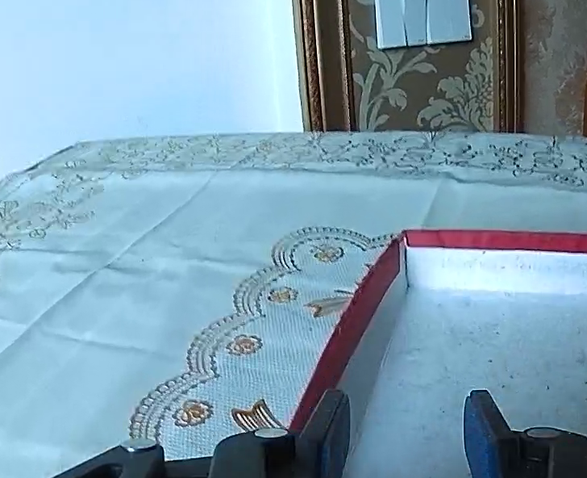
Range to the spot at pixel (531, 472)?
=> Estimated at 9.3 cm.
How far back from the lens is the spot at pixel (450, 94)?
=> I'd say 97.7 cm.
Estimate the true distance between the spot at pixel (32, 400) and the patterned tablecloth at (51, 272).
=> Roughly 14.8 cm.
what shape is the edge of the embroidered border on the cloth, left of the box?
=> Scalloped, with rounded curves
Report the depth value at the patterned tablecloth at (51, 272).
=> About 41.5 cm.
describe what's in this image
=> A gripper's dark fingers reach over an open, red-rimmed box with a white inside, sitting on a pale embroidered tablecloth with a patterned wall panel behind.
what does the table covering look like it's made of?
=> It looks like fabric with embroidered decoration.
